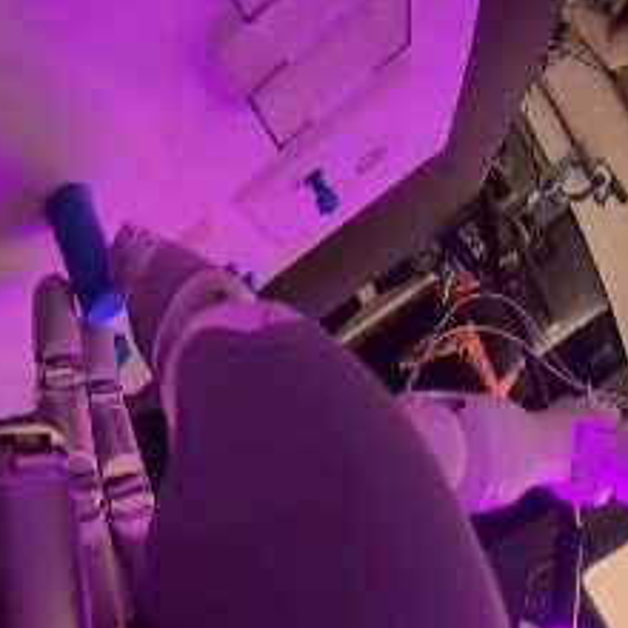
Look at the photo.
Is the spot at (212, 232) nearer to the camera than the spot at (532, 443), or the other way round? The spot at (212, 232).
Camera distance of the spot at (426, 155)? 34.7 centimeters.
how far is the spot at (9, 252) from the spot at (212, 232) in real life 11.8 centimeters.
